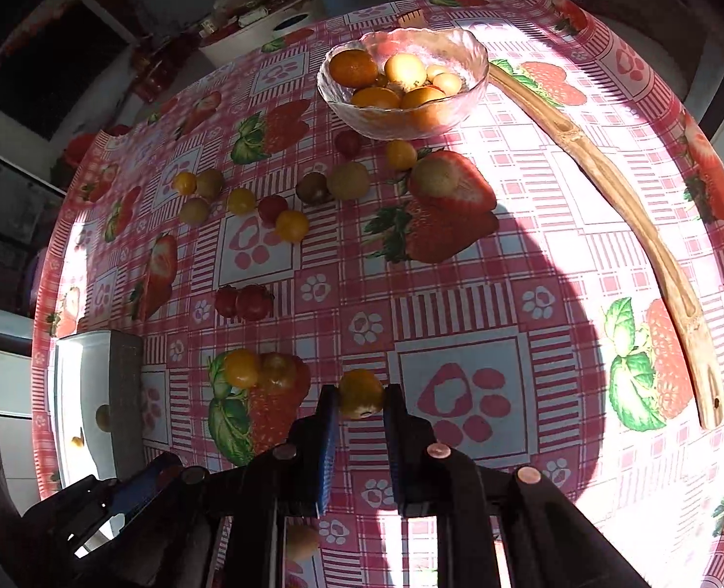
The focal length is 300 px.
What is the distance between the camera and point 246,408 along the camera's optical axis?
0.174 metres

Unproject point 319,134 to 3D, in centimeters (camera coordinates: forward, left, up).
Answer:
(22.4, 3.4, 13.3)

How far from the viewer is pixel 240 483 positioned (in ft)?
0.220

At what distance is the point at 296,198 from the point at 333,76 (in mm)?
102

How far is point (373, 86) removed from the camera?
7.38 inches

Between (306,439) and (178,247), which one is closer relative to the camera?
(306,439)

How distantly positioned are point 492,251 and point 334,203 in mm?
106

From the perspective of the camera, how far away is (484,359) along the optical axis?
5.67 inches

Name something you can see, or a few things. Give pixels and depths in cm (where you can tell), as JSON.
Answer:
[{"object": "yellow tomato", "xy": [360, 394], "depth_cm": 11.6}, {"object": "long wooden utensil", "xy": [626, 200]}]

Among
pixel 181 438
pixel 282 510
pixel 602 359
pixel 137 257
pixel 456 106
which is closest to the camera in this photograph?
pixel 282 510

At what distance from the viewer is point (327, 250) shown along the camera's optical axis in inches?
7.43

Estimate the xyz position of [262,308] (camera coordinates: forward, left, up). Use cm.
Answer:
(17.6, 6.0, -0.8)

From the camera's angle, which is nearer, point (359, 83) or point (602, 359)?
point (602, 359)

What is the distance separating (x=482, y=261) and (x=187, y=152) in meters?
0.335

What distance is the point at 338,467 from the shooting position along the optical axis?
0.486 feet

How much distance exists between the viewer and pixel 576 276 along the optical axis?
0.460 ft

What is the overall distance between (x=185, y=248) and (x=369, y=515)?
0.251 metres

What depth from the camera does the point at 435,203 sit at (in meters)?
0.177
